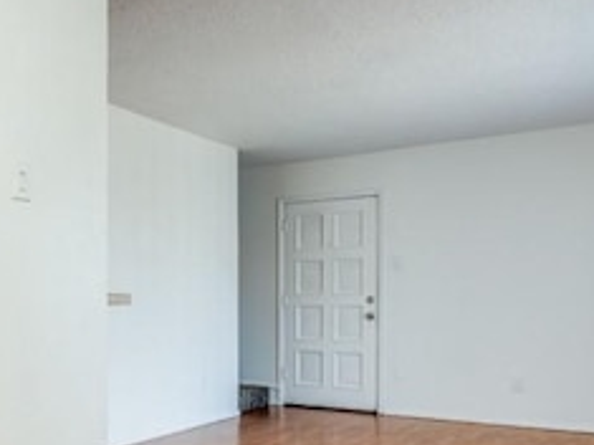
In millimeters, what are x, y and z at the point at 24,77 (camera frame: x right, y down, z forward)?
(-839, -451, 2204)

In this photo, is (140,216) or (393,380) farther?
(393,380)

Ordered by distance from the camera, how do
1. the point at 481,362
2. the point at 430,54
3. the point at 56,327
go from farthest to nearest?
the point at 481,362 → the point at 430,54 → the point at 56,327

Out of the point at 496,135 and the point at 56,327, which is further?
the point at 496,135

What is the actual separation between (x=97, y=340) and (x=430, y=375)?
15.5ft

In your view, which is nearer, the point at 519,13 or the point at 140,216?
the point at 519,13

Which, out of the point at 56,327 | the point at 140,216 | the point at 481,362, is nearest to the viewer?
the point at 56,327

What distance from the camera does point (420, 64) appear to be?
4584 mm

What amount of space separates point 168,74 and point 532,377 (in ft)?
12.7

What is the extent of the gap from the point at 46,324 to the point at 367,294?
5.01 m

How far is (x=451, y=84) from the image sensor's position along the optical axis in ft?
16.6

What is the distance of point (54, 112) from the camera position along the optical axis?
233 cm

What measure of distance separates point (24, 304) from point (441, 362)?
509 cm

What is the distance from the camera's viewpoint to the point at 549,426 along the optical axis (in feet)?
20.7

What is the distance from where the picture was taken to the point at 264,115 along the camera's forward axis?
18.3 feet

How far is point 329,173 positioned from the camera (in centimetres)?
730

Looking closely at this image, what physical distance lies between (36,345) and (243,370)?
5.45 meters

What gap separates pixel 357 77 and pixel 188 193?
6.26ft

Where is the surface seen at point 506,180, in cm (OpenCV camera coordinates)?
(160, -29, 668)

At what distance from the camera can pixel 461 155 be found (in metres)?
6.83

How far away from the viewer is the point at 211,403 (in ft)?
20.2

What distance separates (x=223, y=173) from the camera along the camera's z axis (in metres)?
6.60

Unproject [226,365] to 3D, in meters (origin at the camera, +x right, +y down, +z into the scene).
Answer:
(-0.63, 1.26, 6.47)
